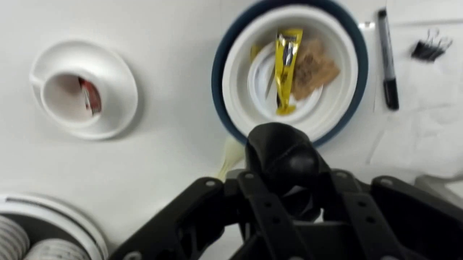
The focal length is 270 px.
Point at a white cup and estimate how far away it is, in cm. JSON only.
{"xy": [60, 98], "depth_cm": 29.3}
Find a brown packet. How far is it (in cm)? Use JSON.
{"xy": [313, 70], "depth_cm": 30.9}
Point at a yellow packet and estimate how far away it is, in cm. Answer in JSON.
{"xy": [283, 79], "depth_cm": 30.9}
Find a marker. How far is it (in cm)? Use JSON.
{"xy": [387, 57], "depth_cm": 35.4}
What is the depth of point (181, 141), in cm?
36.0
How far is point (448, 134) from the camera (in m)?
0.411
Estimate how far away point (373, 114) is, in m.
0.389
